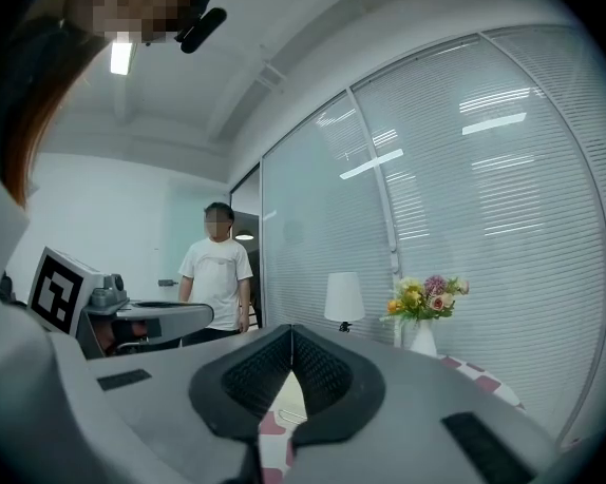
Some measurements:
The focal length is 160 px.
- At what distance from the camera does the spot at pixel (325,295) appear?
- 37.0 in.
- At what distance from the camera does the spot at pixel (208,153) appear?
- 85.9 in.
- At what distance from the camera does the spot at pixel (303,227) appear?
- 44.3 in.
